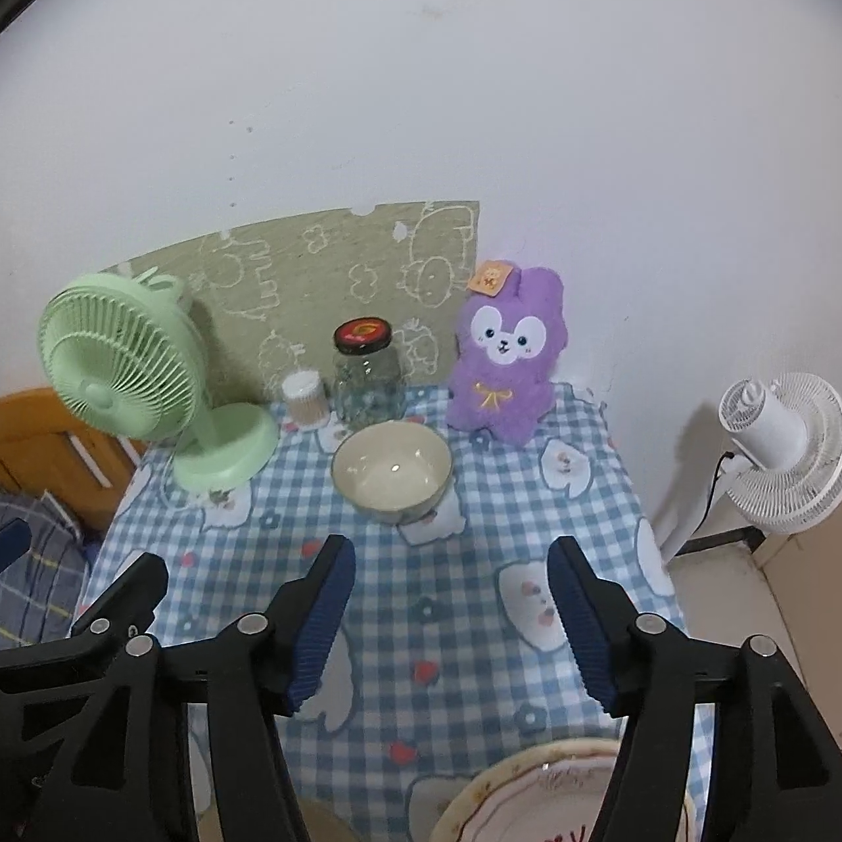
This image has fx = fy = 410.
Approaching the jar at <371, 386> to sweep it apart from the purple plush toy at <513, 335>: come at it from the right or left, in camera terms?
right
From the camera's view, which side of the jar at <371, 386> should I push, left or right, to slide it away from the white fan at <794, 430>?
right
Suppose the white fan at <794, 430> is centered in the frame; which way should the camera turn to center the purple plush toy at <513, 335> instead, right or left?
left
